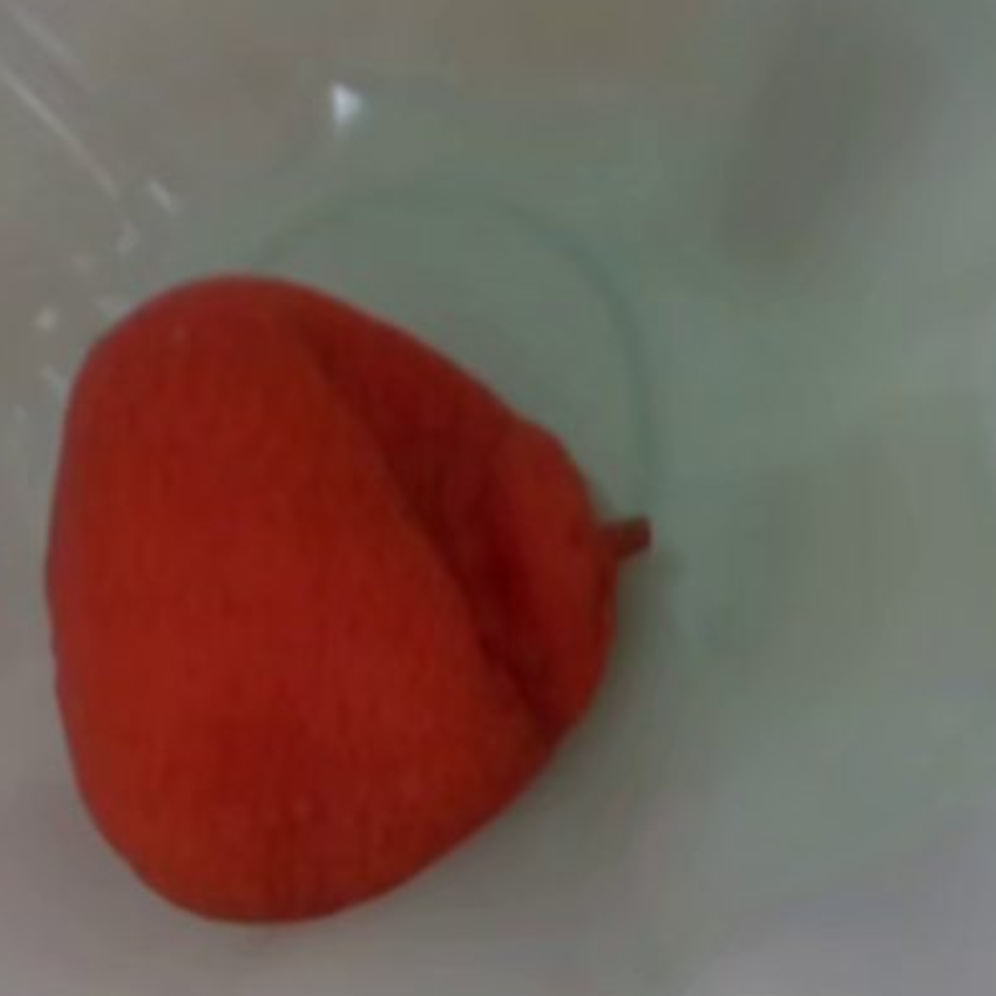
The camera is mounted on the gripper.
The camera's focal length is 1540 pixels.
the orange grasp width (cm) = 7.5
range the orange near [311, 588] to the fruit plate near [885, 298] (cm) = 8.6
